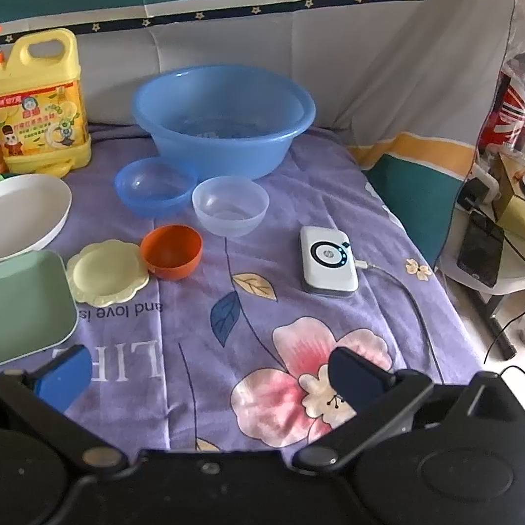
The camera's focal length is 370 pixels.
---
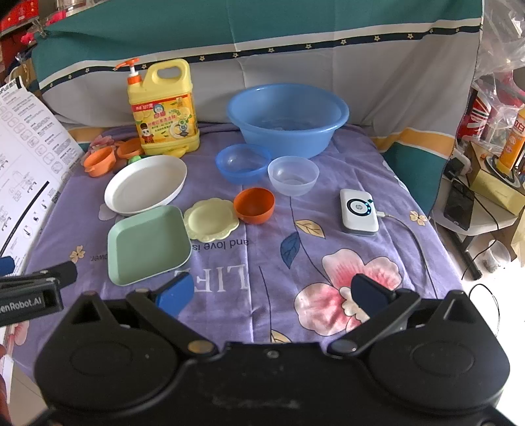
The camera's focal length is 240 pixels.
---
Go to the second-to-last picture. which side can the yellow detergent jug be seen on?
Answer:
left
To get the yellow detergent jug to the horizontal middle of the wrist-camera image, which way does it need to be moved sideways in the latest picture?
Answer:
right
